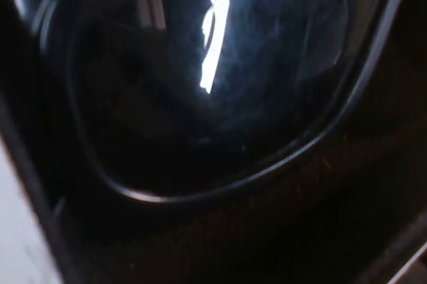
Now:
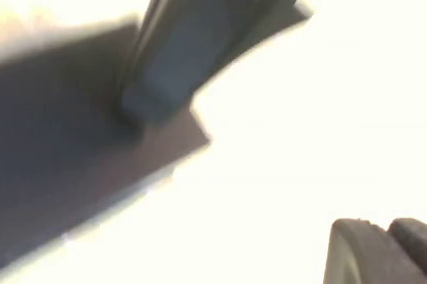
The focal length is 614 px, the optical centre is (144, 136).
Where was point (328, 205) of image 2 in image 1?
out of view
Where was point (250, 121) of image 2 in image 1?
out of view
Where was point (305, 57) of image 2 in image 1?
out of view
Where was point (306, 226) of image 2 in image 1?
out of view
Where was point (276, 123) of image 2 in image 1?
out of view
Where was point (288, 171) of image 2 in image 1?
out of view
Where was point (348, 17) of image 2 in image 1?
out of view
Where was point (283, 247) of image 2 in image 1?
out of view
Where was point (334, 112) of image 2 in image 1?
out of view
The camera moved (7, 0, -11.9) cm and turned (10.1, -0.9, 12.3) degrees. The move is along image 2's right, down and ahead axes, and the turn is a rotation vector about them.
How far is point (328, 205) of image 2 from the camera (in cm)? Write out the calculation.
Same point in image 1: out of view, so can't triangulate
Depth ≈ 32.6 cm
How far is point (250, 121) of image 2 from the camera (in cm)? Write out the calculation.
Same point in image 1: out of view, so can't triangulate
Depth ≈ 32.4 cm
